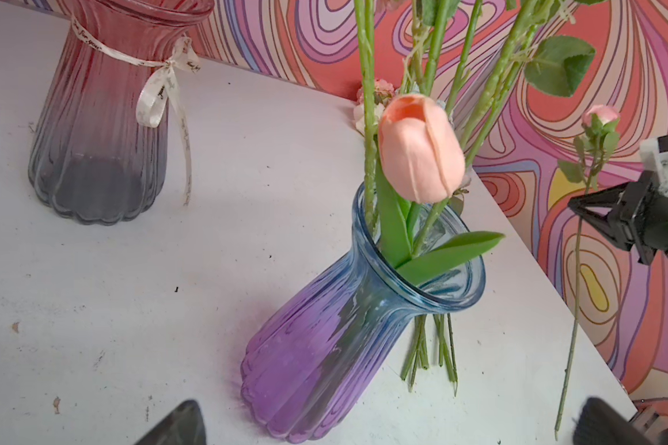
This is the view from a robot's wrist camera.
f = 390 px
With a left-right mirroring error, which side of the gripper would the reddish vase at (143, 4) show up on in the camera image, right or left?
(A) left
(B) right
B

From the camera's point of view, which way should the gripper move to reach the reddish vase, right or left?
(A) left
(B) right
A

